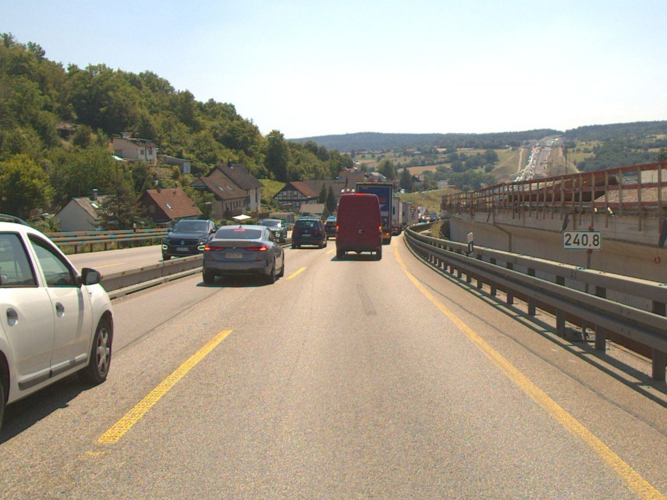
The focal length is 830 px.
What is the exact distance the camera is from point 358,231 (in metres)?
33.9

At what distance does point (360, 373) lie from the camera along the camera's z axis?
854 centimetres

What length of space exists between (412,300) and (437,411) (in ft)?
32.0

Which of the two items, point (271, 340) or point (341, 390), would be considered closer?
point (341, 390)

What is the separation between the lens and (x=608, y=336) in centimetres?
1050

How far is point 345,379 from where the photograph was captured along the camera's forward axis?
27.1ft

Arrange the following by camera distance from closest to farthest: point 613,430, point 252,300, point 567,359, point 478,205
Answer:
point 613,430
point 567,359
point 252,300
point 478,205

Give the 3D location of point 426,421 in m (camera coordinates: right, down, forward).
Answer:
(0.73, 1.29, 6.53)

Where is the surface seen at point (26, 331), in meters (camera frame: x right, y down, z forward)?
(-2.18, 0.55, 5.96)

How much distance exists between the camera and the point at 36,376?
6240mm

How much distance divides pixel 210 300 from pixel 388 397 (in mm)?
9536

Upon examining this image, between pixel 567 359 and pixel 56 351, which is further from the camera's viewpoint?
pixel 567 359

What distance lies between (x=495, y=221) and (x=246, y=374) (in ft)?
151

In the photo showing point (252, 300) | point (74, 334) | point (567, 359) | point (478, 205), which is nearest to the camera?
point (74, 334)

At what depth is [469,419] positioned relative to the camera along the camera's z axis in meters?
6.70

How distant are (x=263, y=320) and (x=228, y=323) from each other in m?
0.61

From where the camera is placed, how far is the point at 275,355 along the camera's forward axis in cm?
975

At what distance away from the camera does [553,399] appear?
730 centimetres

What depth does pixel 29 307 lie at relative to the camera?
6137mm

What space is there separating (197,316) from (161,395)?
20.8 feet

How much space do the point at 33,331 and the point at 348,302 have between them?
1021 cm

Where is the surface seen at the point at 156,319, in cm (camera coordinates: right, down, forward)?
(-280, 105, 1326)

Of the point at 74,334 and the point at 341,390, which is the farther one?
the point at 341,390
